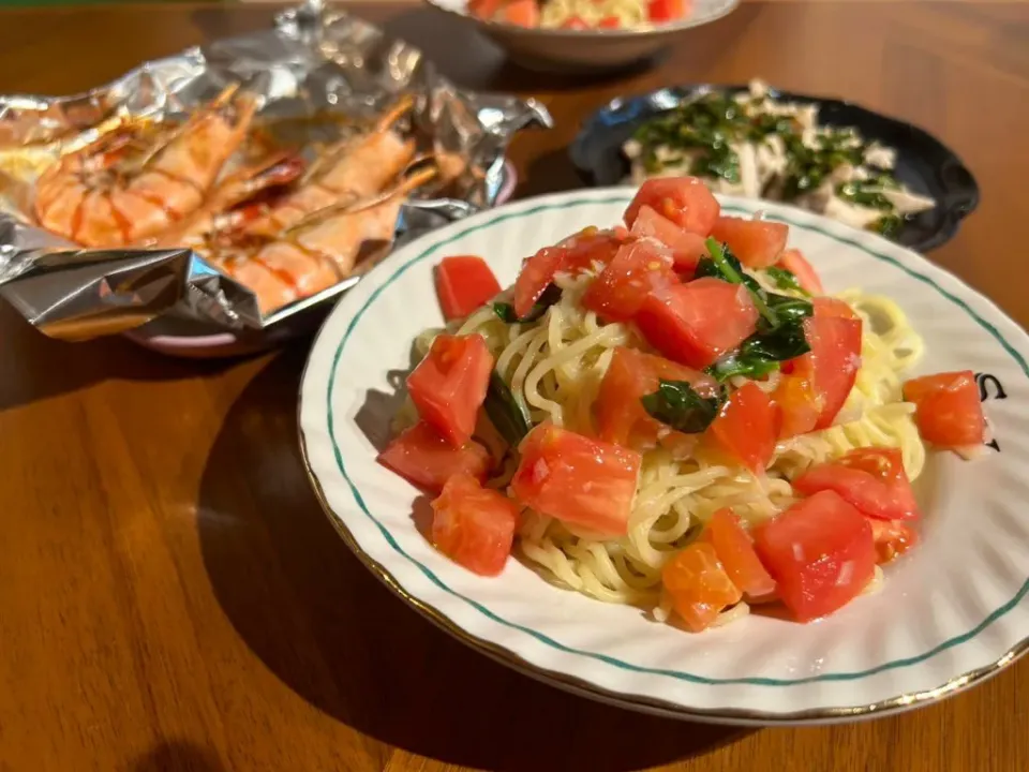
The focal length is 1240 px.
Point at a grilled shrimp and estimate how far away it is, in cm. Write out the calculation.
Position in the image: (142, 180)
Endpoints: (43, 225), (255, 107)
Size in the image = sqrt((255 - 43)^2 + (225 - 107)^2) = 243 px
True size ≈ 9.6 cm
Distance from the camera = focal length * true size / size in the image = 1240 * 9.6 / 243 = 49.0 cm
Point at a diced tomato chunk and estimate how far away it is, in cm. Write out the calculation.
Position in the image: (818, 554)
Endpoints: (809, 620), (825, 491)
Size in the image = sqrt((825 - 809)^2 + (620 - 491)^2) = 130 px
True size ≈ 3.3 cm
Distance from the camera = focal length * true size / size in the image = 1240 * 3.3 / 130 = 31.5 cm
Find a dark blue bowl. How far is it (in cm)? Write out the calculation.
Position in the image: (891, 132)
Endpoints: (585, 122), (978, 187)
Size in the image = sqrt((978 - 585)^2 + (187 - 122)^2) = 398 px
True size ≈ 15.6 cm
Distance from the camera = focal length * true size / size in the image = 1240 * 15.6 / 398 = 48.6 cm
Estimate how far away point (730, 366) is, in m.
0.336
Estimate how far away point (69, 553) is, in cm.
36.1
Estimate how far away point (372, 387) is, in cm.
36.2
